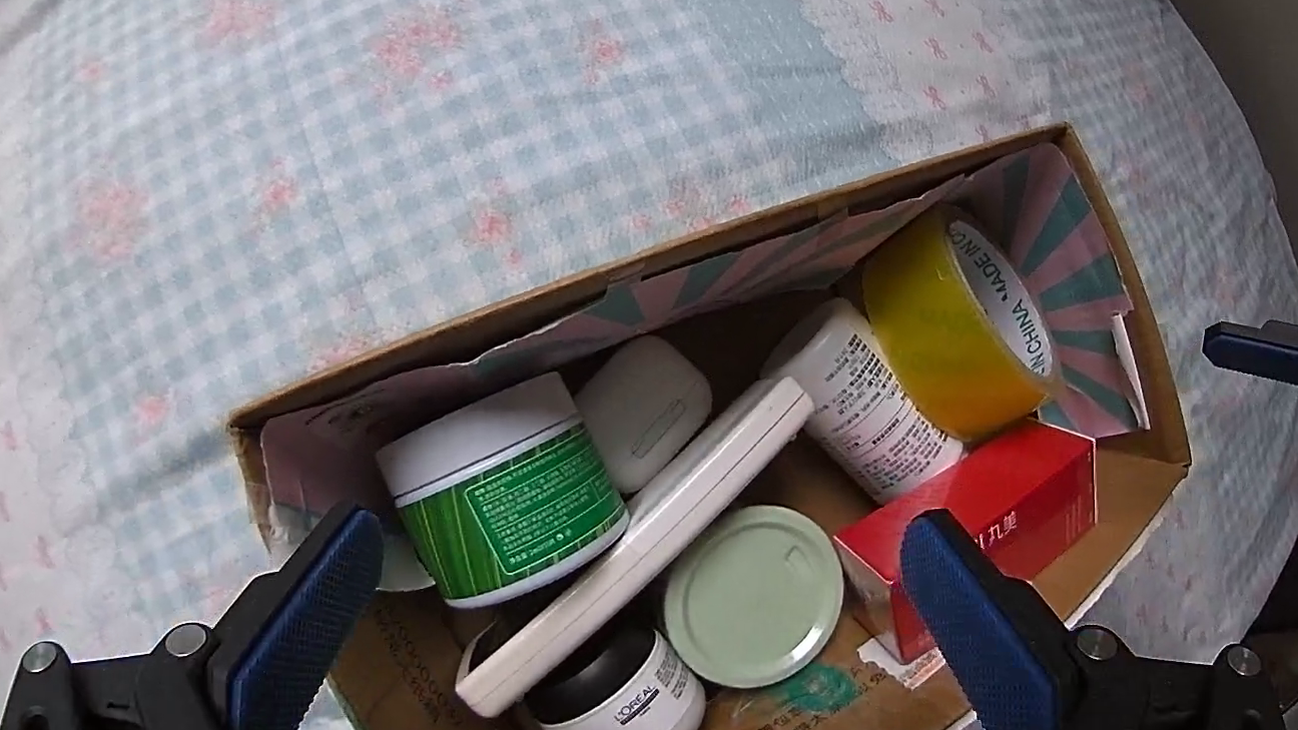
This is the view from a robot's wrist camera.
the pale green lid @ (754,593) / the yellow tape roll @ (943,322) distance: 107 mm
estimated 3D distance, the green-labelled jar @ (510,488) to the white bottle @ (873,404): 122 mm
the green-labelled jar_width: 54 mm
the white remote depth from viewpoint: 160 mm
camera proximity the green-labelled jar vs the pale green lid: the green-labelled jar
